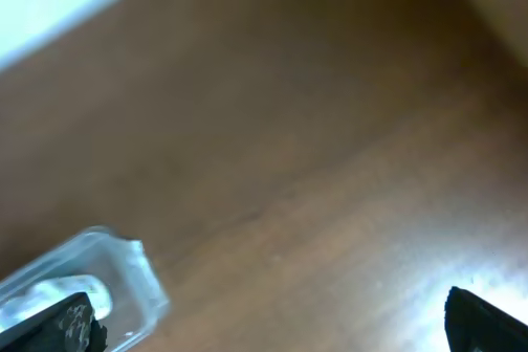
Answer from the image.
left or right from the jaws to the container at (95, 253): Left.
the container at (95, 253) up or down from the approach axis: Down.
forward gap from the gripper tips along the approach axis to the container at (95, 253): 29 centimeters.
